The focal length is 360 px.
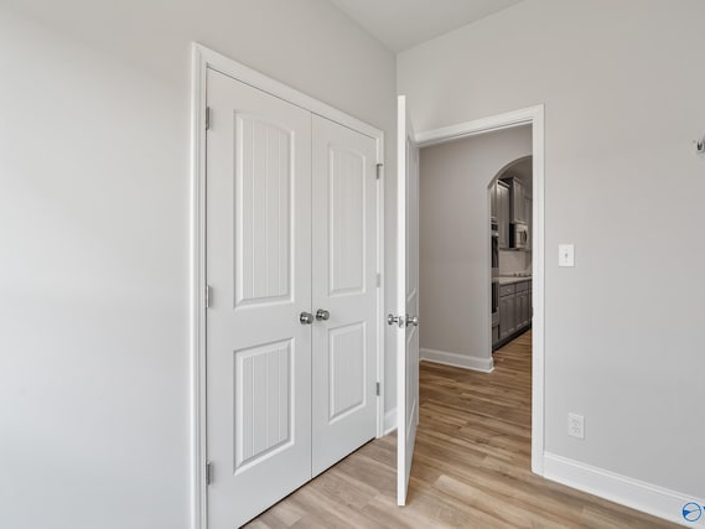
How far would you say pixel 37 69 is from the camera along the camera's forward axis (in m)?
1.11

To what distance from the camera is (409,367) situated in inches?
84.2

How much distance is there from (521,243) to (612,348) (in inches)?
177

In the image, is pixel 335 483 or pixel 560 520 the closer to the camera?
pixel 560 520

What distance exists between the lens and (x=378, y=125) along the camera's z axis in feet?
8.20

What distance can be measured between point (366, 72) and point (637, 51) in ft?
4.87

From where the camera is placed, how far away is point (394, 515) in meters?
1.73

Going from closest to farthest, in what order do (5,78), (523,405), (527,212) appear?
1. (5,78)
2. (523,405)
3. (527,212)

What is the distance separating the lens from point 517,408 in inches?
117

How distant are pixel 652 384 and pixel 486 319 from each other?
2.19 m

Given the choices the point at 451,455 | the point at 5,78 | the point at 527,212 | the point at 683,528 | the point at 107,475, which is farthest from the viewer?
the point at 527,212

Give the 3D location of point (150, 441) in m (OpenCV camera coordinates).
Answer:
(-0.75, 0.66, 1.37)

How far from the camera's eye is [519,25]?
7.01 ft

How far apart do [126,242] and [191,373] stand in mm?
568

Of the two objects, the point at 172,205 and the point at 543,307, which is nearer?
the point at 172,205

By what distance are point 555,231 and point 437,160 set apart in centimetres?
250

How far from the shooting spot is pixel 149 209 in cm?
136

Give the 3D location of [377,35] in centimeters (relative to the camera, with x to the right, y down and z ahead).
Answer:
(17, -156, 246)

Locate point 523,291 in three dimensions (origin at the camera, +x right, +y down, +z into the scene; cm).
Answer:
(268, 43, 561)

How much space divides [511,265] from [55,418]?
6.19m

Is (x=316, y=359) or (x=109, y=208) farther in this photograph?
(x=316, y=359)

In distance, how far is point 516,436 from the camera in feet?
8.17

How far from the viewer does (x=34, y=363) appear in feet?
3.65
